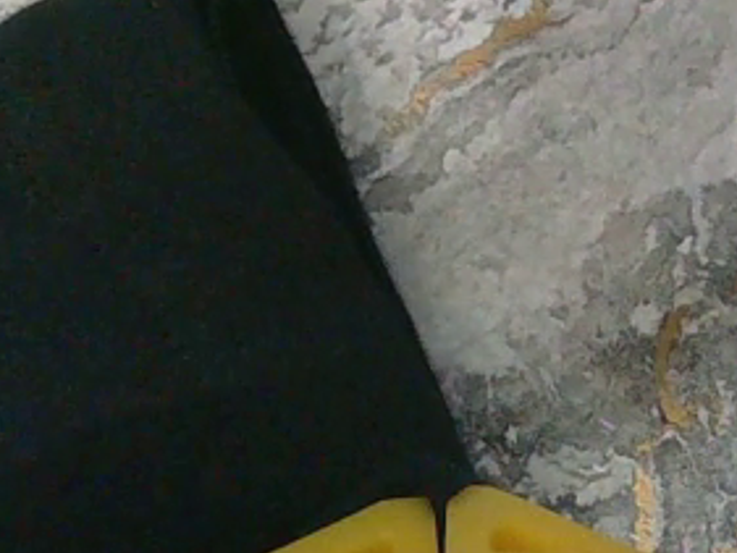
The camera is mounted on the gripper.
camera range to the spot at pixel (77, 512): 0.114 metres
the spot at pixel (274, 6) camera distance: 0.107 metres
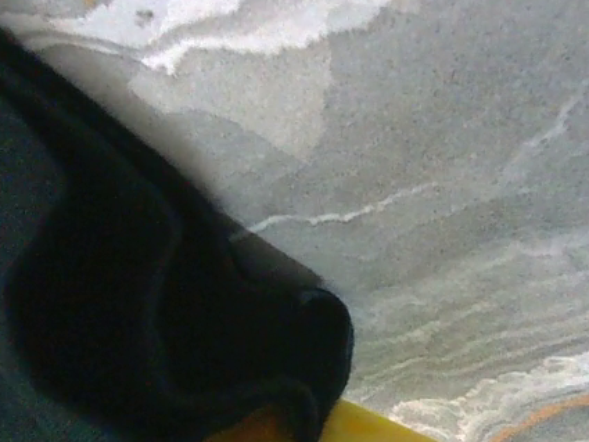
camera range to the spot at pixel (171, 50): 0.073 metres
the spot at pixel (219, 356) camera distance: 0.098 metres
